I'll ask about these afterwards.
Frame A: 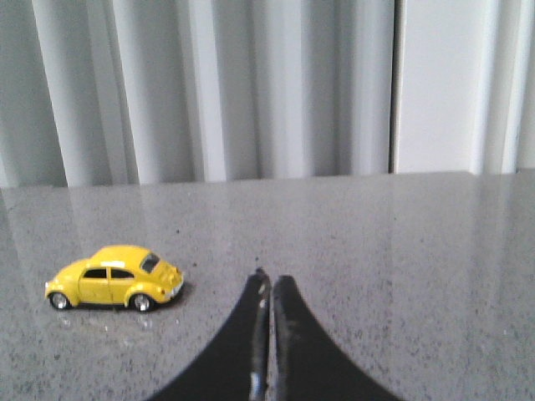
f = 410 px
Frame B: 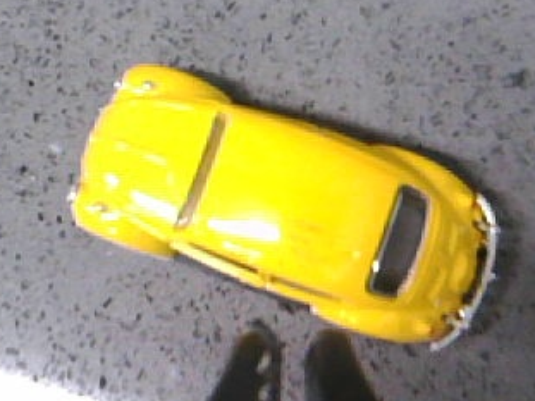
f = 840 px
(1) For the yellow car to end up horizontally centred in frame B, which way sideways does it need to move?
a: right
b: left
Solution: b
